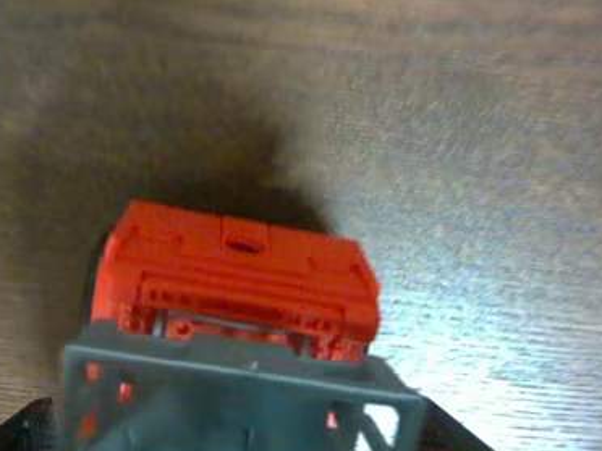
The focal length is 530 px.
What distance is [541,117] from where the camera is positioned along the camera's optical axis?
5.39 inches

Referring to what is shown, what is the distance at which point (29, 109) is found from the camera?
0.391 ft

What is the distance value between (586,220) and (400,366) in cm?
6.1

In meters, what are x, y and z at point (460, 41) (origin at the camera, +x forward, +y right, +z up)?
(0.129, 0.036, 0.043)

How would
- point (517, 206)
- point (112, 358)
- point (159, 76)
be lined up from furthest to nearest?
1. point (517, 206)
2. point (159, 76)
3. point (112, 358)

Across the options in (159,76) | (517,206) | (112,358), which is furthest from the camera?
(517,206)

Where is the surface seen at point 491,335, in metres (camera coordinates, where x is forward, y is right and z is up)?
(0.154, 0.051, -0.030)

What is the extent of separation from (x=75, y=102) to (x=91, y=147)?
0.037 ft

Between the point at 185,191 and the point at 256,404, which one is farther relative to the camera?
the point at 185,191

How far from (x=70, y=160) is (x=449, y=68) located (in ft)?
0.307

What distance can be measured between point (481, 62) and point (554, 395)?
98 mm

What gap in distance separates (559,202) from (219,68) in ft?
0.301

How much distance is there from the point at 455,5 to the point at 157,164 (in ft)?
0.256

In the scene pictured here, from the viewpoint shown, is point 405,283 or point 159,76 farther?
point 405,283

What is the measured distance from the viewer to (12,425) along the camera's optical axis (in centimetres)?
7.5

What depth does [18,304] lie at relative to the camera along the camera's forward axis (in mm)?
134

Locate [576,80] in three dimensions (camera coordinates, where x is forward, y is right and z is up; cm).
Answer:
(13.5, 6.4, 3.4)

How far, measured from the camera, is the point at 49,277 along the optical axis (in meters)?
0.132

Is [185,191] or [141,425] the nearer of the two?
[141,425]

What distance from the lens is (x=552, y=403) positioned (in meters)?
0.164

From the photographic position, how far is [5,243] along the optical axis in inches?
5.04

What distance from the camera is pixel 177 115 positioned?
12.5 cm

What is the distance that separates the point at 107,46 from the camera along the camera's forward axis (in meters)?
0.118
